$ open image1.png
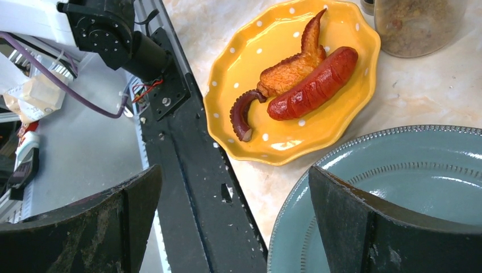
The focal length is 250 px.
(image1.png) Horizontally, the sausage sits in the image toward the right.
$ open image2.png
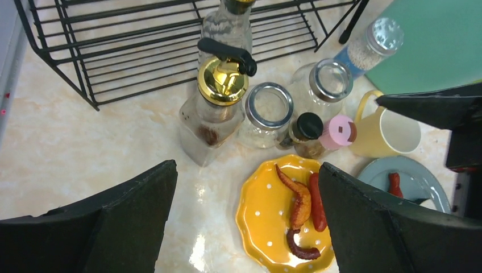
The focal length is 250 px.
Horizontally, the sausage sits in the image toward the right.
